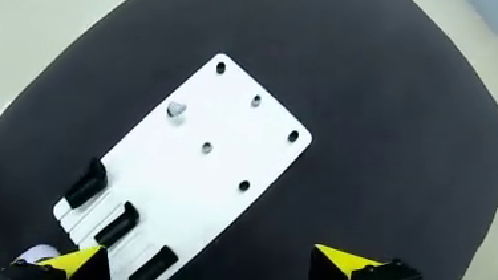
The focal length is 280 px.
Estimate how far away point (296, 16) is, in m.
0.364
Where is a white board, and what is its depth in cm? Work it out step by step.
Position in the image: (186, 187)
Edge pixels: (134, 129), (227, 227)
Size in the image = √((227 − 134)² + (227 − 129)²) = 135 px
Actual size ≈ 15.8 cm
Distance from the camera = focal length × actual size / size in the image = 280 × 15.8 / 135 = 32.8 cm
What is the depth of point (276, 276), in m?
0.294
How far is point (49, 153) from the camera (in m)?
0.329
